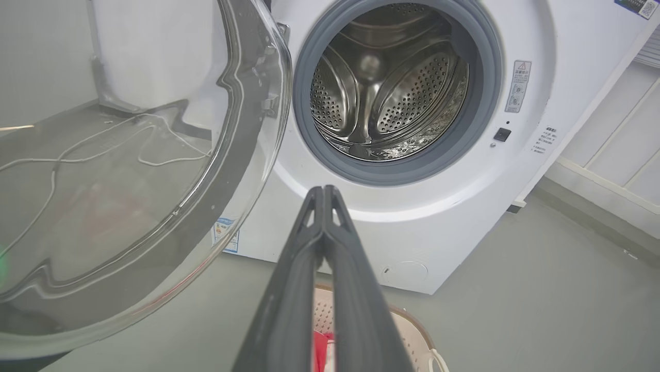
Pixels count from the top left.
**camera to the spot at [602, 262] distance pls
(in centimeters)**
Looks like 108.6 centimeters.

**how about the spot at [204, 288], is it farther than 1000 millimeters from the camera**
no

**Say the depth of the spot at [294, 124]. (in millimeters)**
Maybe 459 millimeters.

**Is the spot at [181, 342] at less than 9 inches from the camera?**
no

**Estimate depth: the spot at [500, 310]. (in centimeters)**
That's 74.9 centimeters.

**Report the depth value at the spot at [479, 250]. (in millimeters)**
It's about 954 millimeters away.

